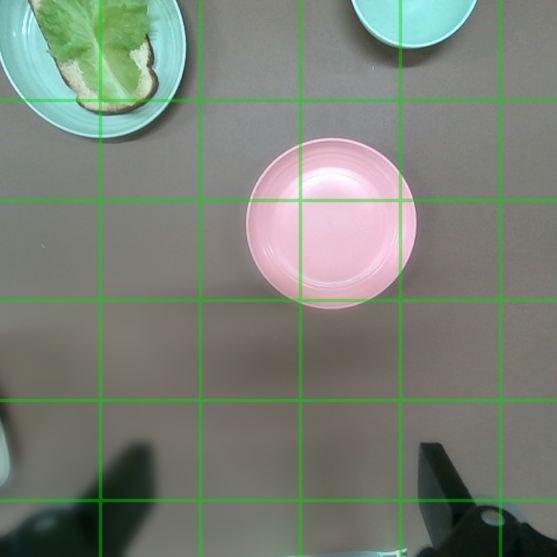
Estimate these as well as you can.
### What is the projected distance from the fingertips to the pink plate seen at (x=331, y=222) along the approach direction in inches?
15.2

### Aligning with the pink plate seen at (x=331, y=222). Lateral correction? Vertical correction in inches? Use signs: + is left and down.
-1.1, -4.0

